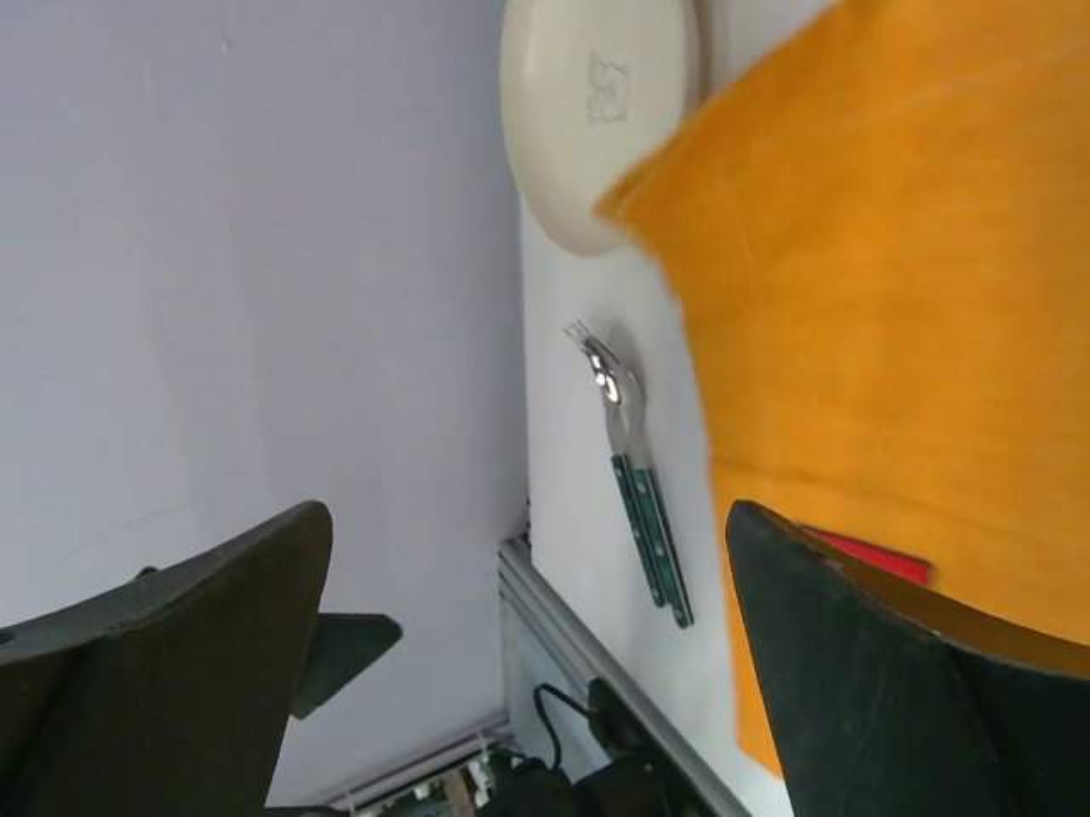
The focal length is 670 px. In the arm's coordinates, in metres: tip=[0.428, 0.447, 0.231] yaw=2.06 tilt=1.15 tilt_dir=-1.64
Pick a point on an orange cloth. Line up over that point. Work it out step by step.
Orange cloth: pixel (864, 222)
Spot straight below the gripper: (1019, 381)
Offset right in the picture ~ -0.073 m
Offset up in the picture ~ 0.049 m
Picture right, in the arm's axes = (cos(yaw), sin(yaw)) = (cos(2.06), sin(2.06)) = (-0.470, 0.883)
Picture up, in the arm's axes = (-sin(yaw), cos(yaw)) = (-0.883, -0.470)
Move = offset right * picture right + offset up * picture up = -0.073 * (-0.470, 0.883) + 0.049 * (-0.883, -0.470) = (-0.009, -0.087) m
Target = tip + move = (0.428, 0.447) + (-0.009, -0.087) = (0.419, 0.360) m
Distance to move = sqrt((-0.009)**2 + (-0.087)**2) = 0.087 m
Lined up already (within 0.02 m)? 0.087 >= 0.02, so no
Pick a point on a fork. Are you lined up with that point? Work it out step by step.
Fork: pixel (622, 392)
Spot straight below the gripper: (1019, 381)
Offset right in the picture ~ -0.236 m
Offset up in the picture ~ -0.078 m
Picture right, in the arm's axes = (cos(yaw), sin(yaw)) = (cos(2.06), sin(2.06)) = (-0.470, 0.883)
Picture up, in the arm's axes = (-sin(yaw), cos(yaw)) = (-0.883, -0.470)
Move = offset right * picture right + offset up * picture up = -0.236 * (-0.470, 0.883) + (-0.078) * (-0.883, -0.470) = (0.180, -0.172) m
Target = tip + move = (0.428, 0.447) + (0.180, -0.172) = (0.608, 0.275) m
Distance to move = sqrt(0.180**2 + (-0.172)**2) = 0.249 m
Lined up (within 0.02 m)? 0.249 >= 0.02, so no
